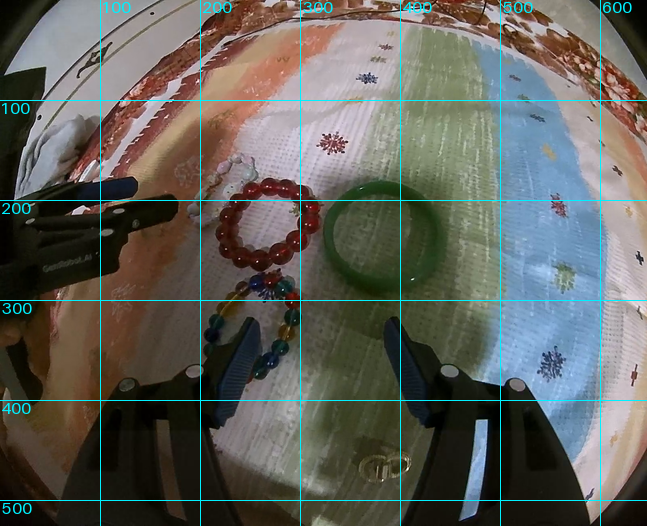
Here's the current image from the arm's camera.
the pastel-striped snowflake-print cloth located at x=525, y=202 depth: 13 centimetres
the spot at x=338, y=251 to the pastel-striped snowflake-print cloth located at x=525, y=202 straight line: 14 centimetres
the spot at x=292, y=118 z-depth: 20 centimetres
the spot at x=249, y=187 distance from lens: 17 centimetres
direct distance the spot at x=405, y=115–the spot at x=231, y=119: 17 centimetres
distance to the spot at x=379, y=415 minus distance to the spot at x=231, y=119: -11 centimetres
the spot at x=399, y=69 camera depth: 21 centimetres
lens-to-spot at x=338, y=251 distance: 15 centimetres
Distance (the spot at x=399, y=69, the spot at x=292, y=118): 14 centimetres
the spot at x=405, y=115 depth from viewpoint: 18 centimetres
